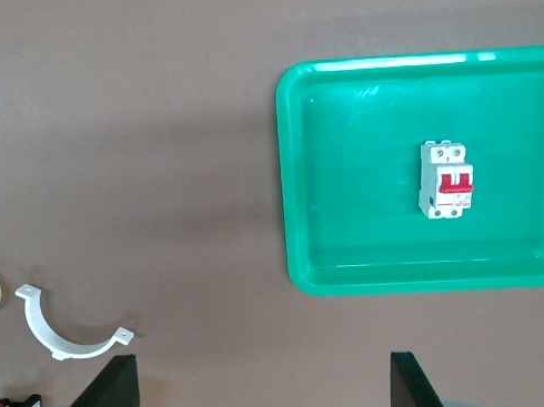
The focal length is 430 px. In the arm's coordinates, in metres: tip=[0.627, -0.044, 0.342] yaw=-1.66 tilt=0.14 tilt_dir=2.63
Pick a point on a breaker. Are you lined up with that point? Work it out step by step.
Breaker: pixel (446, 174)
Going straight down, the gripper lands at: (296, 186)
Offset right in the image ≈ 0.150 m
Offset up in the image ≈ 0.023 m
Image right, in the arm's axes = (cos(yaw), sin(yaw)) = (cos(-1.66), sin(-1.66)) = (-0.089, -0.996)
Image up, in the arm's axes = (-sin(yaw), cos(yaw)) = (0.996, -0.089)
Move = offset right × image right + offset up × image up = 0.150 × (-0.089, -0.996) + 0.023 × (0.996, -0.089) = (0.010, -0.151) m
New position = tip + move = (0.627, -0.044) + (0.010, -0.151) = (0.637, -0.195) m
Length of the move = √(0.010² + (-0.151)²) = 0.151 m
Lined up (within 0.02 m)? 0.151 ≥ 0.02, so no
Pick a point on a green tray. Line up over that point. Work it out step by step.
Green tray: pixel (358, 119)
Going straight down, the gripper lands at: (296, 186)
Offset right in the image ≈ 0.068 m
Offset up in the image ≈ 0.074 m
Image right, in the arm's axes = (cos(yaw), sin(yaw)) = (cos(-1.66), sin(-1.66)) = (-0.089, -0.996)
Image up, in the arm's axes = (-sin(yaw), cos(yaw)) = (0.996, -0.089)
Move = offset right × image right + offset up × image up = 0.068 × (-0.089, -0.996) + 0.074 × (0.996, -0.089) = (0.068, -0.074) m
New position = tip + move = (0.627, -0.044) + (0.068, -0.074) = (0.695, -0.118) m
Length of the move = √(0.068² + (-0.074)²) = 0.100 m
Lined up before the move (within 0.02 m)? 0.100 ≥ 0.02, so no
